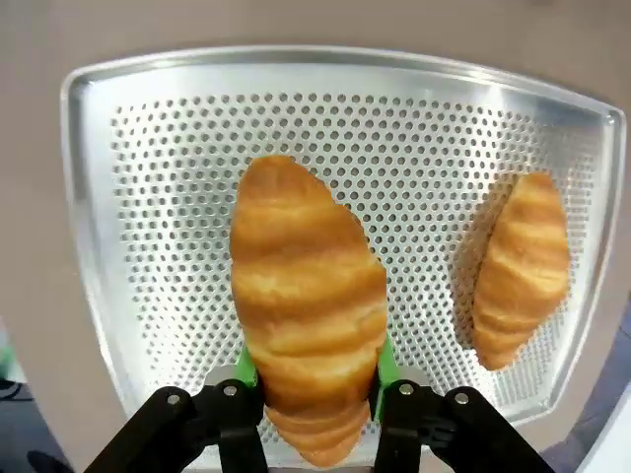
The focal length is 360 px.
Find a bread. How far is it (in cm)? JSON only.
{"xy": [310, 280], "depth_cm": 10.4}
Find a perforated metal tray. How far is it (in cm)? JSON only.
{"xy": [419, 142], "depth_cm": 20.0}
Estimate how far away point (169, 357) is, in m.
0.228
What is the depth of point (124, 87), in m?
0.171
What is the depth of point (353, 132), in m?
0.195
